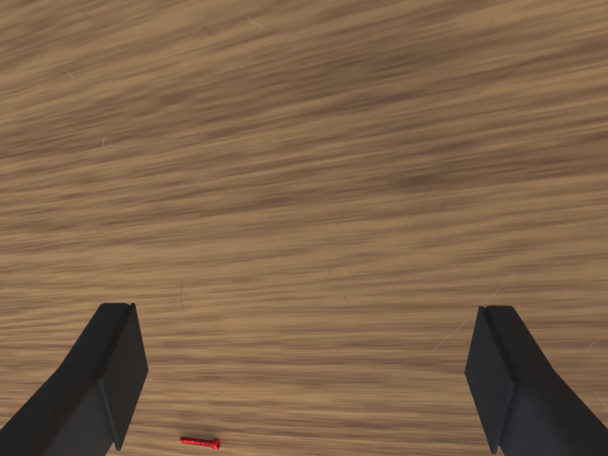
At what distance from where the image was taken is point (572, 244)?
148mm

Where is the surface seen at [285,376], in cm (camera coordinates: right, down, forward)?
(-0.8, 5.9, 21.1)

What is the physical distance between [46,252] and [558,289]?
0.19 meters

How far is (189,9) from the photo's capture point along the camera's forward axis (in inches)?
5.77

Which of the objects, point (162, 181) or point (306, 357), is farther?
point (306, 357)

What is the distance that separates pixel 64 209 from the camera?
0.20m

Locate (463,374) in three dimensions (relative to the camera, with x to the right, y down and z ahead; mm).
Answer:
(55, 51, 183)

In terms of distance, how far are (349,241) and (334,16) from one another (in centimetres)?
6.8

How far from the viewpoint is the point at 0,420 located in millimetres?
300

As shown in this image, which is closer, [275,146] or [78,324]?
[275,146]

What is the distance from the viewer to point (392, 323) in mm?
181

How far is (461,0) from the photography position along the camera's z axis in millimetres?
126

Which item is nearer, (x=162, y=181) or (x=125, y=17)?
(x=125, y=17)

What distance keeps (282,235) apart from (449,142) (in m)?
0.06

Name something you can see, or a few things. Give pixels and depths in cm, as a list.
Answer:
- bolt (201,442): 24.6 cm

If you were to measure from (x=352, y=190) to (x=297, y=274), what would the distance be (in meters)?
0.04

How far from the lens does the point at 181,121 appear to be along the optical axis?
166 millimetres

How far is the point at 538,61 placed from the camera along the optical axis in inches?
5.02
